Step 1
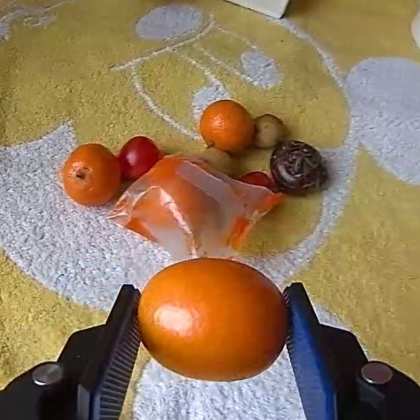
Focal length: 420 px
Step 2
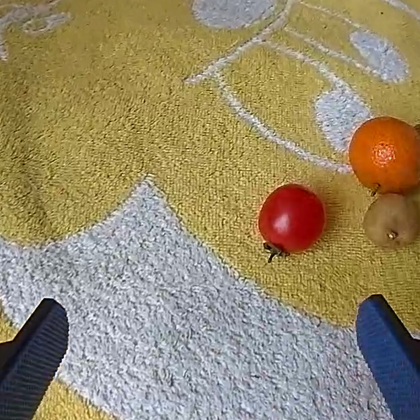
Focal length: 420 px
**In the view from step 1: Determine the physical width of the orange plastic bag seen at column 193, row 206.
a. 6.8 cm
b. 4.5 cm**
a. 6.8 cm

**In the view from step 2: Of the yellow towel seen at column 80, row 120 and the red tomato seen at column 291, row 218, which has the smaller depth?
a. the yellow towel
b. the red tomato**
b. the red tomato

